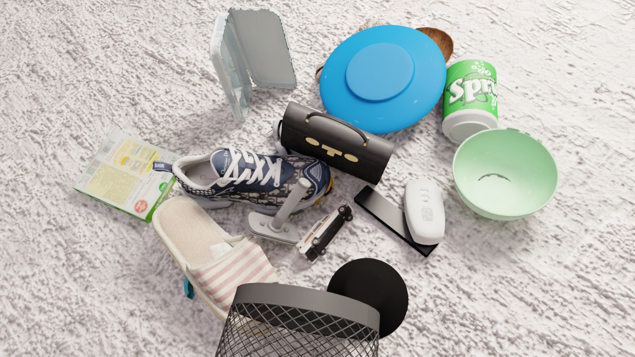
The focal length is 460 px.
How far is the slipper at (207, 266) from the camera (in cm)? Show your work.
Opposite edges: (154, 211), (229, 311)
Real span across the line of sight ≈ 19.0 cm
Span in pixels = √((229 - 154)² + (311 - 211)²) = 125 px
Depth = focal length · real span / span in pixels = 460 · 19.0 / 125 = 69.9 cm
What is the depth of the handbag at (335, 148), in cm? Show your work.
Opposite edges: (280, 121), (387, 163)
Real span across the line of sight ≈ 17.2 cm
Span in pixels = √((387 - 280)² + (163 - 121)²) = 115 px
Depth = focal length · real span / span in pixels = 460 · 17.2 / 115 = 68.8 cm
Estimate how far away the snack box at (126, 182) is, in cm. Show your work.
Opposite edges: (92, 157), (169, 191)
Real span across the line of sight ≈ 15.4 cm
Span in pixels = √((169 - 92)² + (191 - 157)²) = 84 px
Depth = focal length · real span / span in pixels = 460 · 15.4 / 84 = 84.3 cm
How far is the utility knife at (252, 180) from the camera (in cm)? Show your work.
Opposite edges: (208, 160), (304, 172)
Real span across the line of sight ≈ 16.9 cm
Span in pixels = √((304 - 208)² + (172 - 160)²) = 97 px
Depth = focal length · real span / span in pixels = 460 · 16.9 / 97 = 80.1 cm
